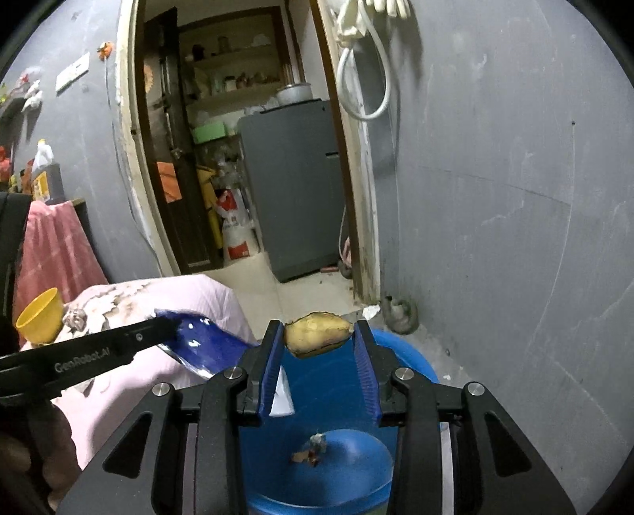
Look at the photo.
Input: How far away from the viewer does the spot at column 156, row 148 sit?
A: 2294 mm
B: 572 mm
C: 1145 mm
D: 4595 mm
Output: C
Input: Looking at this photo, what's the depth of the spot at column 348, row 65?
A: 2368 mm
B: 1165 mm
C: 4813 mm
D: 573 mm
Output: D
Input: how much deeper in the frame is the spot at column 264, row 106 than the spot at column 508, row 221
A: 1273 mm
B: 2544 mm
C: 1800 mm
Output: A
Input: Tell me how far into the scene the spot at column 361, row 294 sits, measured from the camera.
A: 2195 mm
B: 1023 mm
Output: B
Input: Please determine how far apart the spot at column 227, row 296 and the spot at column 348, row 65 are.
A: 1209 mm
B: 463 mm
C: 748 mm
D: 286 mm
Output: C
